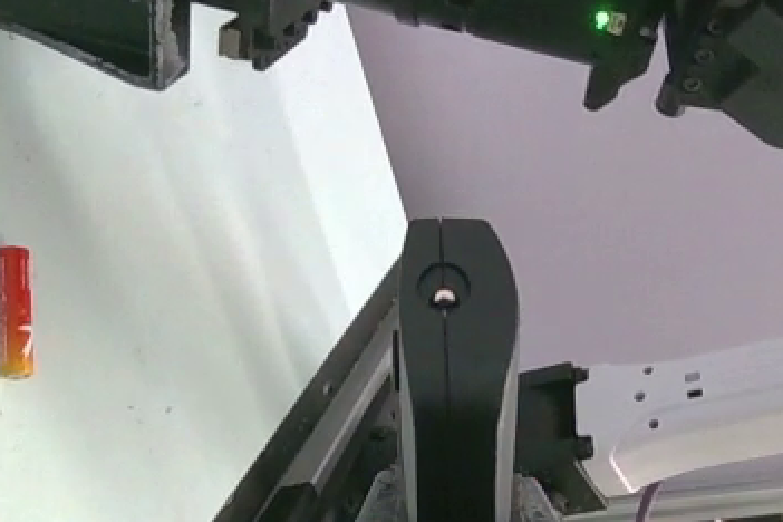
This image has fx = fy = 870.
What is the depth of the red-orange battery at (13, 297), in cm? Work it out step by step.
Physical size ≈ 4.4 cm
Endpoints: (13, 246), (15, 377)
Apparent size = √((15 - 13)² + (377 - 246)²) = 131 px
Depth = focal length × physical size / apparent size = 870 × 4.4 / 131 = 29.2 cm
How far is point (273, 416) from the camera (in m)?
0.46
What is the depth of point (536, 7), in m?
0.25
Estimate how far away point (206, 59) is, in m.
0.44
